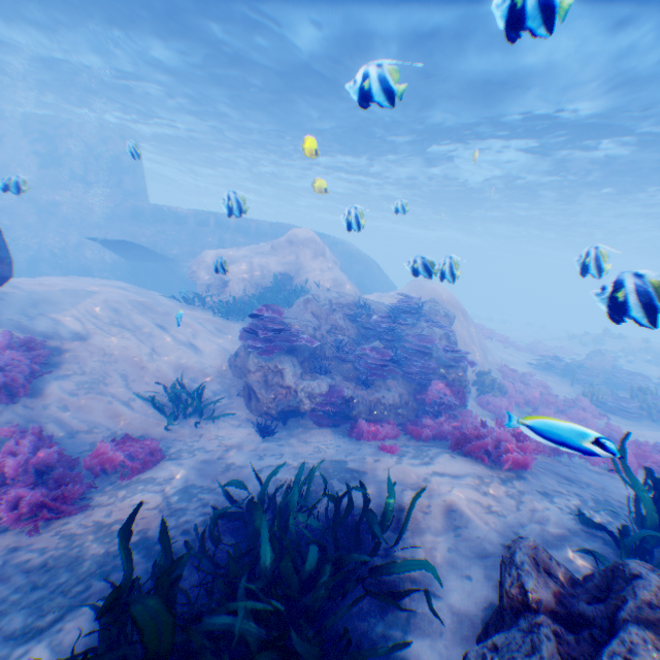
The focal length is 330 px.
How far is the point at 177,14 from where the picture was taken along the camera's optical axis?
1277cm

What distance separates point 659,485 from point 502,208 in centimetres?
3588

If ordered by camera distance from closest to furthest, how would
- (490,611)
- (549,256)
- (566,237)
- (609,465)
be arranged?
(490,611) → (609,465) → (566,237) → (549,256)

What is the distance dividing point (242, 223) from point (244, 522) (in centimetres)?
2185

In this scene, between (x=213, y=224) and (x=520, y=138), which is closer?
(x=520, y=138)

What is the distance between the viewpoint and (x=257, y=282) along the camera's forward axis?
15.7m

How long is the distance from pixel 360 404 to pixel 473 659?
6.76 m

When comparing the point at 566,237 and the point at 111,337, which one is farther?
the point at 566,237

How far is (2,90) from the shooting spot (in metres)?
23.1

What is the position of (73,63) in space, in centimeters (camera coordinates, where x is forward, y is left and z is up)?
(1778, 1381, 1436)

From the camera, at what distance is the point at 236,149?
92.3 ft

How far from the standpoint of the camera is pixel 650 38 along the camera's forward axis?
10516 mm

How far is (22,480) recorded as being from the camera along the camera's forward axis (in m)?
4.81

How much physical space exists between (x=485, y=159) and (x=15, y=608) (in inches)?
1072

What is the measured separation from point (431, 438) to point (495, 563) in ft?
13.3

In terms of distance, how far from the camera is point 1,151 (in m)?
21.2

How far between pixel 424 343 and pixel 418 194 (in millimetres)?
27821

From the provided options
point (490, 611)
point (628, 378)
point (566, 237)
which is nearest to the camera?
point (490, 611)

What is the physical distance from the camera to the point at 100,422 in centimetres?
707

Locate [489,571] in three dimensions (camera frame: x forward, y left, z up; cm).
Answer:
(371, -179, -272)

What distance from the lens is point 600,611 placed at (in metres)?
2.53

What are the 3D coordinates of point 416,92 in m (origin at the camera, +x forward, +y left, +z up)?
(15.52, -4.05, 11.18)
